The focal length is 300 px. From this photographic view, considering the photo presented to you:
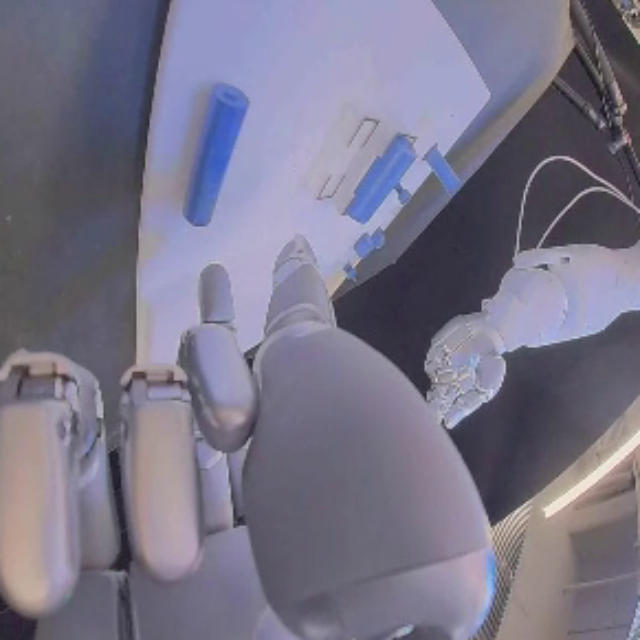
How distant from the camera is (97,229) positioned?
0.10 metres

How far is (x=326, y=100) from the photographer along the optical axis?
0.460ft

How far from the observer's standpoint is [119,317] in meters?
0.15

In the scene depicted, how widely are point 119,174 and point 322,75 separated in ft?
0.32

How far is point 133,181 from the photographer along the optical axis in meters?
0.10

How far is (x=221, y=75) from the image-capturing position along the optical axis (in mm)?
90

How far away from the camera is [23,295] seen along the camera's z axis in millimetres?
85

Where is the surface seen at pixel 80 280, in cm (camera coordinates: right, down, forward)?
(-11.1, -1.7, 10.9)

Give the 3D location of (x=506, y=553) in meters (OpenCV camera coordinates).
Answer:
(1.142, 1.059, 1.359)

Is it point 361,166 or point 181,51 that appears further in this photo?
point 361,166

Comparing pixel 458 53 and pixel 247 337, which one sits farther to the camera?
pixel 247 337

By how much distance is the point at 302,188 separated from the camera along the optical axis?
191 millimetres

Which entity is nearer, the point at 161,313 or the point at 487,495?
the point at 161,313

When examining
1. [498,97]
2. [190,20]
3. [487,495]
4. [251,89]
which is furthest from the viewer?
[487,495]

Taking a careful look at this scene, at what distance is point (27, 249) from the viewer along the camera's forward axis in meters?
0.08

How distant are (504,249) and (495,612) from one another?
61.67 inches

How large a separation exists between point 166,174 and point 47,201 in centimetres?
4.7

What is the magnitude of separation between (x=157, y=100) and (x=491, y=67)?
12.46 inches

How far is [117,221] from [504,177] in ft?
2.72

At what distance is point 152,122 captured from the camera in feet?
0.28

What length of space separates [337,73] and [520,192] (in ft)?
2.45

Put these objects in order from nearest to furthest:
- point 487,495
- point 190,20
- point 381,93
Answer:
point 190,20
point 381,93
point 487,495

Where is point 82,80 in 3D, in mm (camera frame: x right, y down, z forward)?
(-66, -58, 58)
